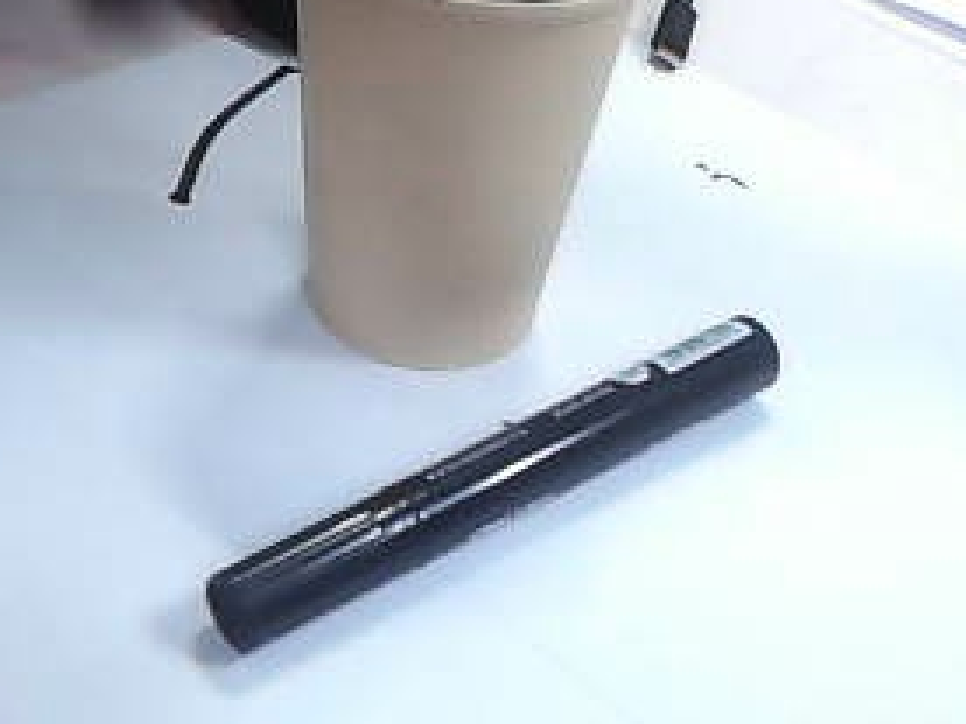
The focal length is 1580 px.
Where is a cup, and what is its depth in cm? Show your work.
Pixel: (449, 138)
Opposite edges: (302, 119), (603, 103)
Apparent span = √((603 - 302)² + (119 - 103)²) = 301 px
Real span ≈ 6.1 cm
Distance = focal length · real span / apparent span = 1580 · 6.1 / 301 = 32.0 cm
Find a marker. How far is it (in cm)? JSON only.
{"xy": [498, 484], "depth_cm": 30.2}
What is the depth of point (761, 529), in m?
0.319
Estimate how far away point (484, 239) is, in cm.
31.8
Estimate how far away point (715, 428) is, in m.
0.344
